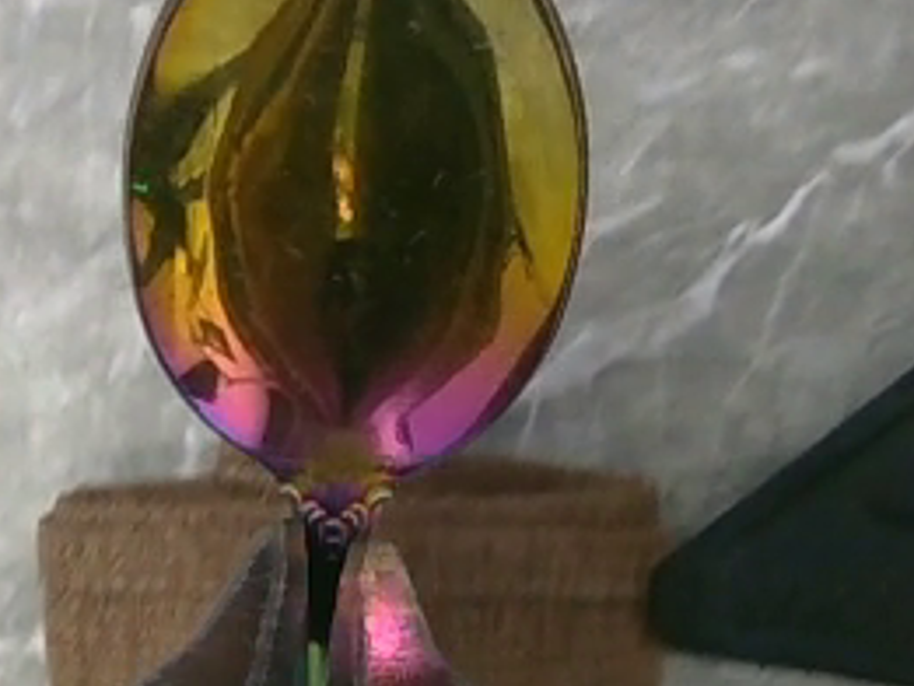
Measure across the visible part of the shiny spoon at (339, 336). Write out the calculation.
Actual size ≈ 3.9 cm
Edges: (152, 336), (551, 336)
Apparent size = 551 - 152 = 399 px
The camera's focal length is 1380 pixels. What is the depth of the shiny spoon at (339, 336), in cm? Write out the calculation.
Distance = focal length · actual size / apparent size = 1380 · 3.9 / 399 = 13.5 cm
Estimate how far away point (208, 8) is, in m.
0.123
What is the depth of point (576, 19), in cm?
22.8
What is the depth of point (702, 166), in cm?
23.1
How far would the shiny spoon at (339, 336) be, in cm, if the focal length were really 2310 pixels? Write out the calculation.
Distance = focal length · actual size / apparent size = 2310 · 3.9 / 399 = 22.6 cm
